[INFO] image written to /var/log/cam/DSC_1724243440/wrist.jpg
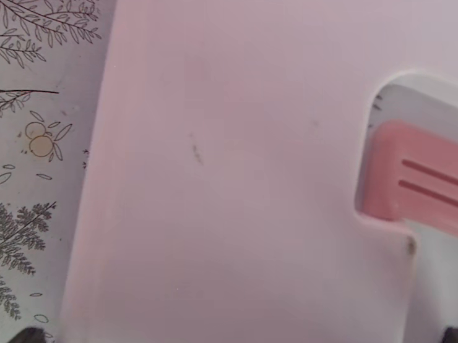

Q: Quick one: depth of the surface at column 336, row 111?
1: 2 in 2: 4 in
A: 2
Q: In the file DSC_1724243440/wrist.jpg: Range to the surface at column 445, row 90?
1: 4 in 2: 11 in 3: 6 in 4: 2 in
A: 1
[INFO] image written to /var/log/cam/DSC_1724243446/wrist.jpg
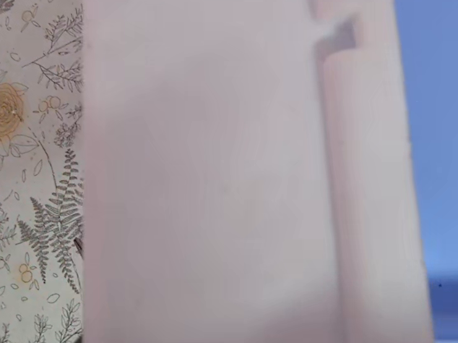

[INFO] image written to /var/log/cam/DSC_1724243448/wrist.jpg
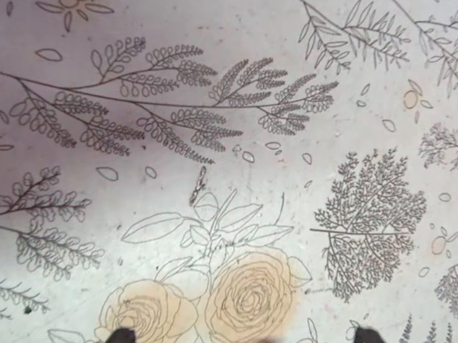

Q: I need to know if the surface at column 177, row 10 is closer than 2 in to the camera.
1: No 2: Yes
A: 1
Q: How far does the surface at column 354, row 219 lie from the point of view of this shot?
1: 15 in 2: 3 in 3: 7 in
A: 3
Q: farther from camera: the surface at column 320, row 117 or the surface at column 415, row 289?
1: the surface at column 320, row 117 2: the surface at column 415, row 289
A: 2
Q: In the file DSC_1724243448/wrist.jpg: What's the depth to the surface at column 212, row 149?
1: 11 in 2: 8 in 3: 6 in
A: 3
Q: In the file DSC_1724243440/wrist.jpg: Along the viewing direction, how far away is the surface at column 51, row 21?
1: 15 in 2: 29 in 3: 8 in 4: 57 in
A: 3
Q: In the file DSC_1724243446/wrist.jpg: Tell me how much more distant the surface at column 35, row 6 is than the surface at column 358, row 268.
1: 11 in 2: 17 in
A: 1
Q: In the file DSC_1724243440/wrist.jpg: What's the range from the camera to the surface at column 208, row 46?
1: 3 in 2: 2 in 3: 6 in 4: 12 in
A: 1
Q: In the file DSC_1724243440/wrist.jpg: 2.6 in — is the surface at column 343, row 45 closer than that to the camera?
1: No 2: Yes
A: 1
